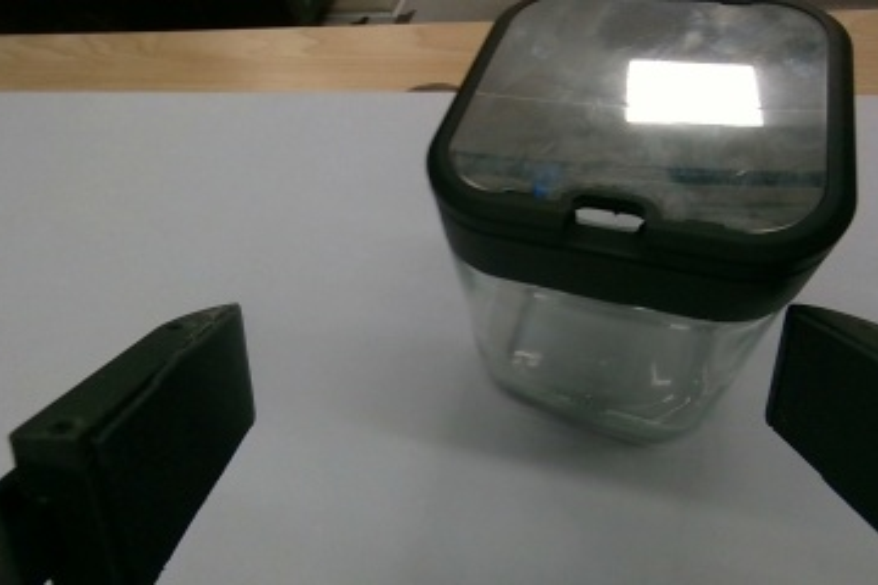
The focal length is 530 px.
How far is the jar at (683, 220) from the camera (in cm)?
8.8
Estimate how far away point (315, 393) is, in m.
0.176
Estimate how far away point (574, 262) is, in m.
0.094
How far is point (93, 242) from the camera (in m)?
0.234
